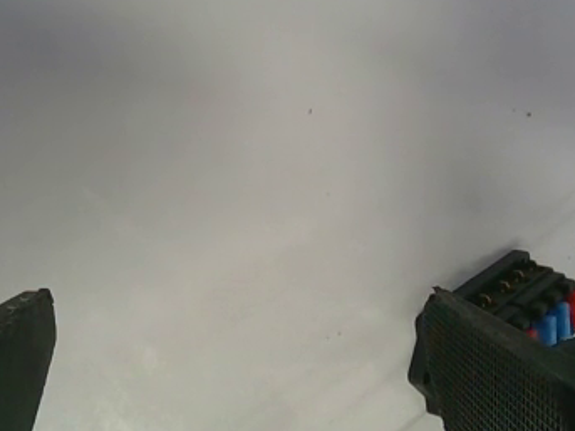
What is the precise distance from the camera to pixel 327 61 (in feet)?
0.840

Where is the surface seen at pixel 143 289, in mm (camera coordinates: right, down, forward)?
(-46, 23, 207)

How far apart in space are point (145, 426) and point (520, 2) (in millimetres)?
284

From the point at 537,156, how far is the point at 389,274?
139 millimetres

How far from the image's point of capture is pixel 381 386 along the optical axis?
0.965 feet

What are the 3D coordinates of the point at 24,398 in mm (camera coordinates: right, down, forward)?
(-53, 37, 128)

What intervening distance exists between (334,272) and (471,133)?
0.371 ft

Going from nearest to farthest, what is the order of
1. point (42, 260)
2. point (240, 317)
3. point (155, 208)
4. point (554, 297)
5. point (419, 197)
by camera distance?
1. point (42, 260)
2. point (155, 208)
3. point (240, 317)
4. point (419, 197)
5. point (554, 297)

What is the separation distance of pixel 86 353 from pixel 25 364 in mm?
67

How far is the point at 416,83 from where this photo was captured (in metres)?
0.295

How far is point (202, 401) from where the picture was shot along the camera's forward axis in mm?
226

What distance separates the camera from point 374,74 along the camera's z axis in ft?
0.906

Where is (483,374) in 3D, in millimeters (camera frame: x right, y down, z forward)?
(34, 28, 117)

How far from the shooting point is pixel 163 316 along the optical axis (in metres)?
0.213

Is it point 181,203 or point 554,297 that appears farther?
point 554,297

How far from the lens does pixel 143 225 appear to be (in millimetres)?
205

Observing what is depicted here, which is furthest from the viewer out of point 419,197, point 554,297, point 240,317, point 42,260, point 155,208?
point 554,297

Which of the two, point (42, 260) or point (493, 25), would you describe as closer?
point (42, 260)

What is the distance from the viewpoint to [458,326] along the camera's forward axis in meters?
0.130

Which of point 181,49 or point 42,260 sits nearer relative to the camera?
point 42,260

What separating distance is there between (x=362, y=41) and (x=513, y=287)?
0.150m

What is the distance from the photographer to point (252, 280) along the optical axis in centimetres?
23.8

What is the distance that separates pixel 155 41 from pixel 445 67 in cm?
15.6
